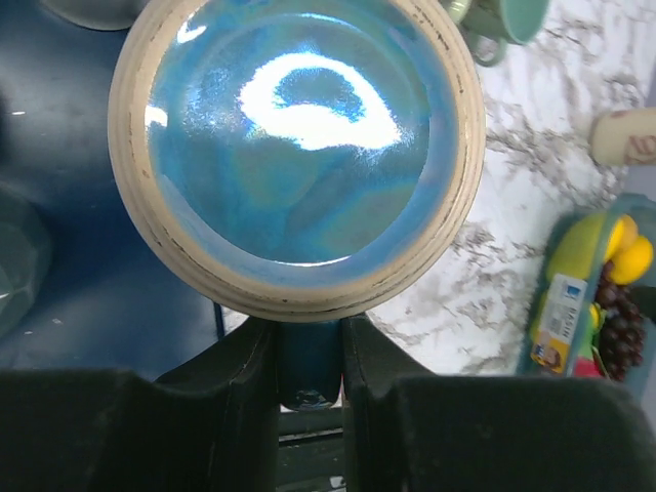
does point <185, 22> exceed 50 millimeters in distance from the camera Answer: Yes
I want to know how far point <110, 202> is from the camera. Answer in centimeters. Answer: Roughly 27.9 centimeters
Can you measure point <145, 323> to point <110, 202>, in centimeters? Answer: Roughly 9.4 centimeters
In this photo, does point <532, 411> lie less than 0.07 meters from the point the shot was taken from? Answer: Yes
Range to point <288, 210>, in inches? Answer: Roughly 3.7 inches
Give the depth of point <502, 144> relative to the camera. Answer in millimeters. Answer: Roughly 480 millimeters
